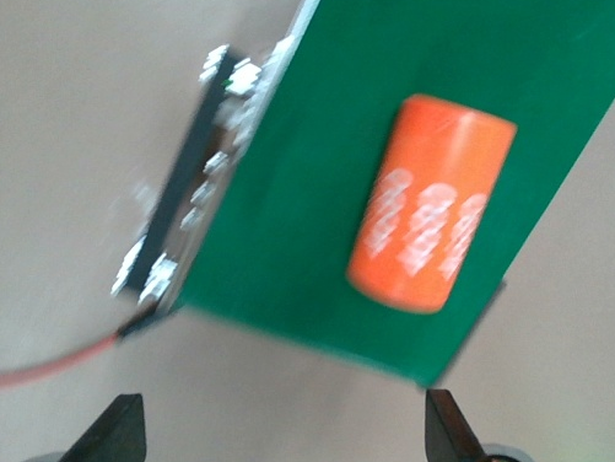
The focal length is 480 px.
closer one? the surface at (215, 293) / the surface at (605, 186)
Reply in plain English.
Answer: That's the surface at (215, 293).
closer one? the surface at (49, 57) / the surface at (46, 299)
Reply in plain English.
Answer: That's the surface at (49, 57).
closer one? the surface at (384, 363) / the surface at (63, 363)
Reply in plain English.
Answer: That's the surface at (384, 363).
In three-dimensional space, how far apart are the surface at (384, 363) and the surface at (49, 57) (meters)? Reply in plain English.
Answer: Just about 0.236 metres.
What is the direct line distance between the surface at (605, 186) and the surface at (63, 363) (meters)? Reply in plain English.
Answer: Roughly 0.376 metres.
